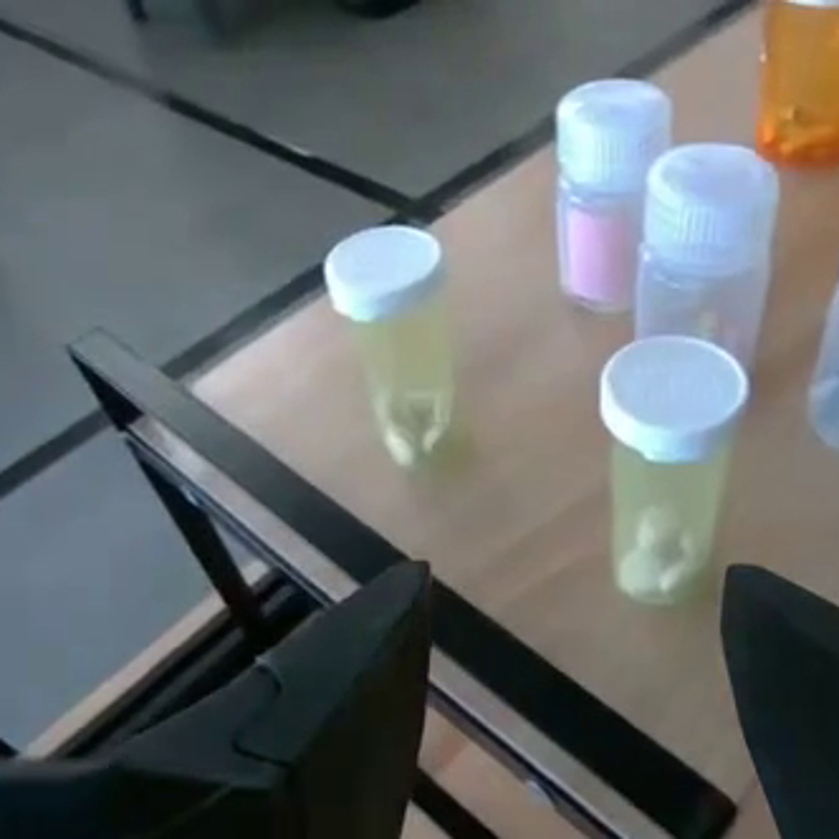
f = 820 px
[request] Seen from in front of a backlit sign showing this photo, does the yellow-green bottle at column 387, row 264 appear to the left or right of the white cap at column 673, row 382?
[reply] left
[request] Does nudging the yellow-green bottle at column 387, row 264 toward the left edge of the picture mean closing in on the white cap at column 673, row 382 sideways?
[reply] no
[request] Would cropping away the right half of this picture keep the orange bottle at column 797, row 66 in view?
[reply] no
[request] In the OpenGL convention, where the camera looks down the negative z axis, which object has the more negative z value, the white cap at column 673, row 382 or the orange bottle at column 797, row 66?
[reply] the orange bottle
